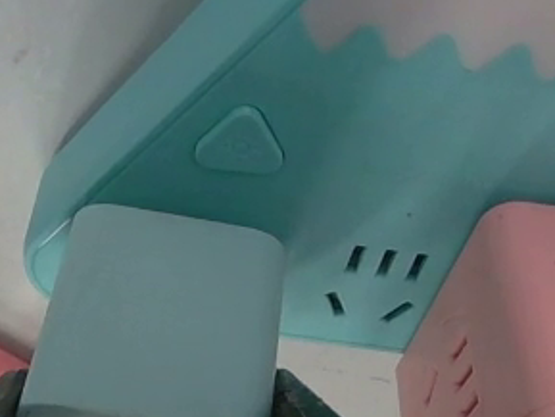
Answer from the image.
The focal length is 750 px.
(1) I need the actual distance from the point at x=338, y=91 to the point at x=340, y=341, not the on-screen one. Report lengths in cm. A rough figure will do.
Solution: 6 cm
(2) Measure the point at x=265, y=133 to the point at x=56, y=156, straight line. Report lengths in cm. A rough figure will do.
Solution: 6 cm
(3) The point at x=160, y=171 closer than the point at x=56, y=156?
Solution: Yes
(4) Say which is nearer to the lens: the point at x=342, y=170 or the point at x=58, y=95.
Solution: The point at x=342, y=170
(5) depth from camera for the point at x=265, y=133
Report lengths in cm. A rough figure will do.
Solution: 13 cm
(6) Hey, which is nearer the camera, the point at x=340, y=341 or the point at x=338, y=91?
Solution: The point at x=338, y=91
